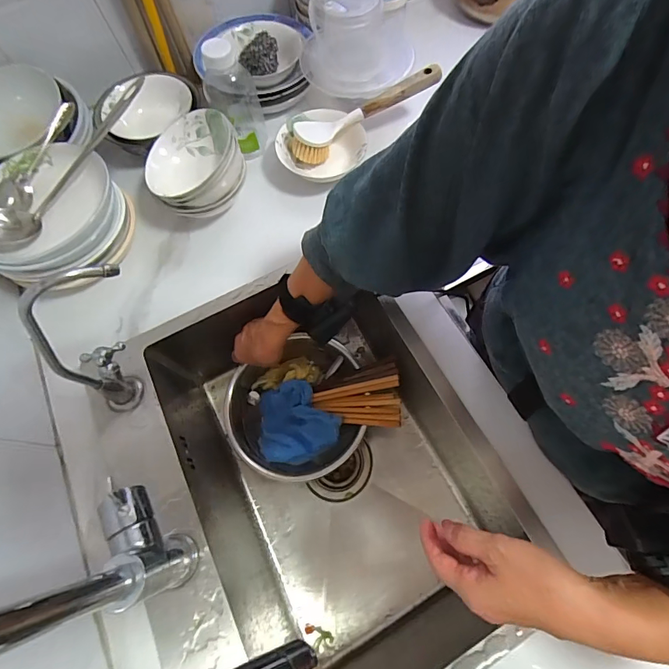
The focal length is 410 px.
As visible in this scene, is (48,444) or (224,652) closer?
(224,652)

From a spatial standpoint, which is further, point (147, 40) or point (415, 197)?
point (147, 40)

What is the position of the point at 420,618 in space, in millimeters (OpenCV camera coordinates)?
(117, 373, 569)

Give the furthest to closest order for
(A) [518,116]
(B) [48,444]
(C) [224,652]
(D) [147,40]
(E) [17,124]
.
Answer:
(D) [147,40] > (E) [17,124] > (B) [48,444] > (C) [224,652] > (A) [518,116]

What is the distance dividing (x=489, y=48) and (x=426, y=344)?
1.223 ft

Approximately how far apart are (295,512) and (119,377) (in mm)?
333

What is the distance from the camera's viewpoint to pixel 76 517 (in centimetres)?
48.6

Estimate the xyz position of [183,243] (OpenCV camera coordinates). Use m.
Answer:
(-0.220, -0.136, 0.602)

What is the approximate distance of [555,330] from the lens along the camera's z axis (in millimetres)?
279

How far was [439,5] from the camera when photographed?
2.738ft

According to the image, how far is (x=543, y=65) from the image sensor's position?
0.635 feet

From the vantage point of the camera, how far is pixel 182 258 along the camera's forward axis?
0.605m

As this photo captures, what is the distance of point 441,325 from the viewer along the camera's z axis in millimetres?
541

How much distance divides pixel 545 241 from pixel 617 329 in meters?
0.077

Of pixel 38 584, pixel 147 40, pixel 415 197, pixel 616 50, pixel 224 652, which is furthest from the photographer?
pixel 147 40

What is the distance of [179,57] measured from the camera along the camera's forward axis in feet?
2.441

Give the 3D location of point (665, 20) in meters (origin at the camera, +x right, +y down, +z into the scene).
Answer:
(0.145, -0.137, 0.158)

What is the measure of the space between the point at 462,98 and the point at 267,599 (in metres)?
0.623

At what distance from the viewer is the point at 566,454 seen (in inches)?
16.79

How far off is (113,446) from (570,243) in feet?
1.767

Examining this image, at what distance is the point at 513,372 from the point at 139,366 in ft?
1.519

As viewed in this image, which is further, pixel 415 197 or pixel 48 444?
pixel 48 444

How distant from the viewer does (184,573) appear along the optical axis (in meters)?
0.453
